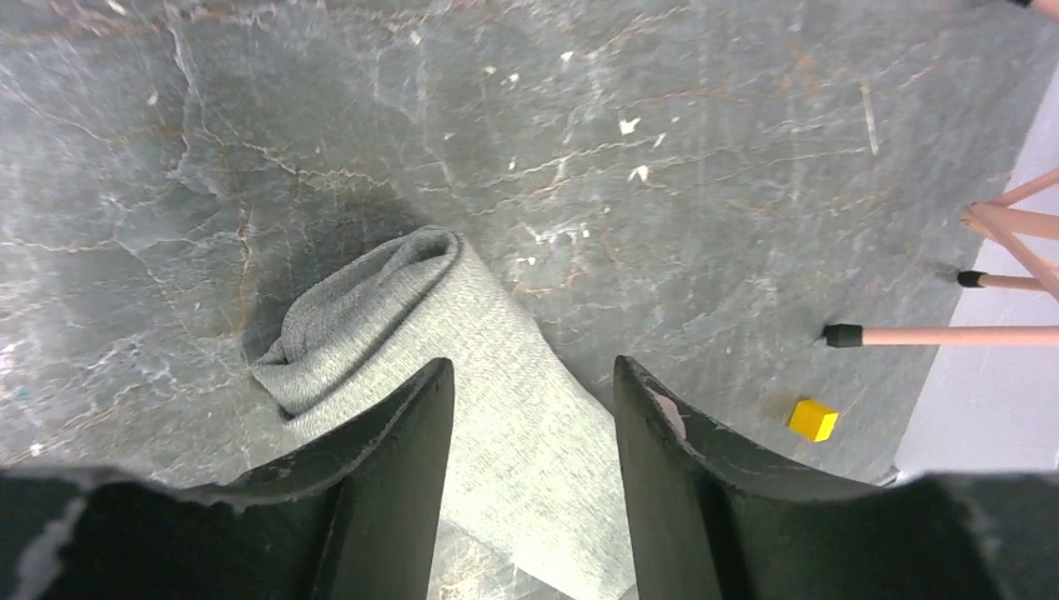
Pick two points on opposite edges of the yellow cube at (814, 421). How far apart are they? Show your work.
Physical size ≈ 3.4 cm
Edges: (793, 411), (832, 429)
Size in pixels = √((832 - 793)² + (429 - 411)²) = 43 px
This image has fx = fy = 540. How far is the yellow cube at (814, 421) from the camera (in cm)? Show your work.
Depth = focal length · physical size / size in pixels = 540 · 3.4 / 43 = 42.7 cm
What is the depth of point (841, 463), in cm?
58.0
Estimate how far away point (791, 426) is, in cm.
46.3
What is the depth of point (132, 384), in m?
0.164
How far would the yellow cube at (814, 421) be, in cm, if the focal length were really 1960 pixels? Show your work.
Depth = focal length · physical size / size in pixels = 1960 · 3.4 / 43 = 155.0 cm
